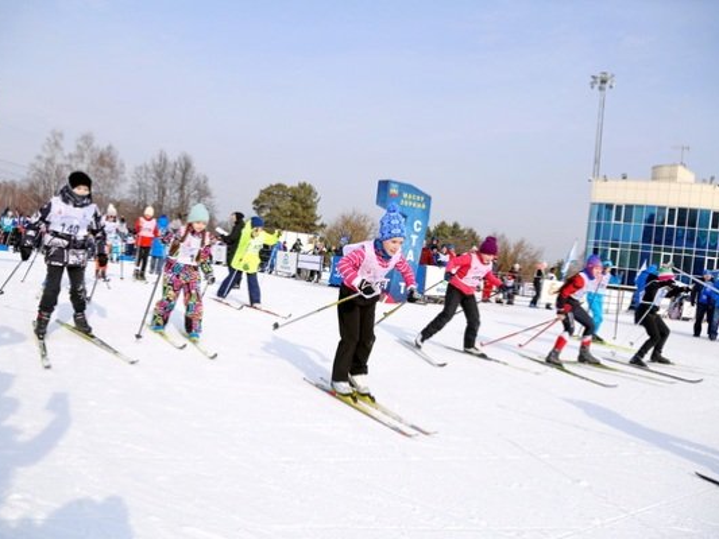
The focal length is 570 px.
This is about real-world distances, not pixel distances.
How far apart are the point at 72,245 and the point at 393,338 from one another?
554 cm

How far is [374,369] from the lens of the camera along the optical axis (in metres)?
7.38

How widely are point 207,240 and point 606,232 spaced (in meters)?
50.7

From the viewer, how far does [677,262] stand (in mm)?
49997

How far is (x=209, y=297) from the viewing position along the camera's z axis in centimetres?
1187

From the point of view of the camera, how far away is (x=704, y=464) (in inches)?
200

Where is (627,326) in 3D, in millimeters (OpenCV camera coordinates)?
(8009, 1711, 16966)

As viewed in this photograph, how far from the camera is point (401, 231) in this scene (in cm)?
563

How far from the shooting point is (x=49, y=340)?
6209 millimetres

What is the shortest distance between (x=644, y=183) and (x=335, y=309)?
4736cm

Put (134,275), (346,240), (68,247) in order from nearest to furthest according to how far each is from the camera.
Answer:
1. (68,247)
2. (134,275)
3. (346,240)

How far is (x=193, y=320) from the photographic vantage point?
726cm

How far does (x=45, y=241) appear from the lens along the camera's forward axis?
5.79 m

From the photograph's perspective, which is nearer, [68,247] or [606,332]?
[68,247]

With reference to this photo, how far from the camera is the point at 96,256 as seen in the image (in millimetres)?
6422

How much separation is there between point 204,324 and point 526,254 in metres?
40.5

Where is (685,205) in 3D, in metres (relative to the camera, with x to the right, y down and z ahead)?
(28.94, -5.68, 50.48)

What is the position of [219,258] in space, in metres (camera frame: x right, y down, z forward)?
(-5.44, -0.44, 21.82)

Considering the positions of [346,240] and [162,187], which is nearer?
[346,240]

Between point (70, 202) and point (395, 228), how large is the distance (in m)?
3.40

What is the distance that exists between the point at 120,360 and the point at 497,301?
58.1 ft

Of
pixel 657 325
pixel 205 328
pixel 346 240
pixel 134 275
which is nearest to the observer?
pixel 205 328

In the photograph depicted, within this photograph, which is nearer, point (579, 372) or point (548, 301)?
point (579, 372)
